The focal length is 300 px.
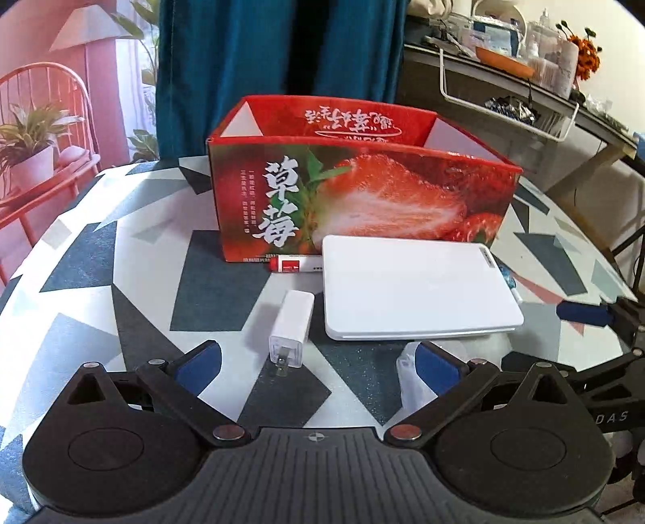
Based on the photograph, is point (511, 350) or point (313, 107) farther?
point (313, 107)

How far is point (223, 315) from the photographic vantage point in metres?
0.25

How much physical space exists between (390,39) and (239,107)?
0.36 metres

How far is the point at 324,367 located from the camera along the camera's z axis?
21.8cm

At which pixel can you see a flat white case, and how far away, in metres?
(415, 286), 0.238 metres

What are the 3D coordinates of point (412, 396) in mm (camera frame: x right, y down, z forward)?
(67, 88, 192)

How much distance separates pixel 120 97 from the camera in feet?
2.11

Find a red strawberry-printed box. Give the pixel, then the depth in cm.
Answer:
[354, 194], 25.3 cm

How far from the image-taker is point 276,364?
0.21 m

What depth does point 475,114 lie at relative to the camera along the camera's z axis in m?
0.93

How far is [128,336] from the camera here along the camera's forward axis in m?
0.22

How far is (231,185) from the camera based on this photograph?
23.9cm

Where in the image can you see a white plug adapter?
(290,327)

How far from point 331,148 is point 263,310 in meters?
0.14

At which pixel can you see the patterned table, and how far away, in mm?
(120, 262), 282 mm

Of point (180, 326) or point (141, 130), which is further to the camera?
point (141, 130)

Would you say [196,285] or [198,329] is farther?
[196,285]

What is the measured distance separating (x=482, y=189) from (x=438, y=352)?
0.691ft

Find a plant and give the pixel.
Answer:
(32,150)

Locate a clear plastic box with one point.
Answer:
(411, 383)

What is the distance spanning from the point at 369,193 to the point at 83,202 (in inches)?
17.58

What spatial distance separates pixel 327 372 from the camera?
0.21 metres

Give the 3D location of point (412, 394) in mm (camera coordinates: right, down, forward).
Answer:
(67, 86, 193)
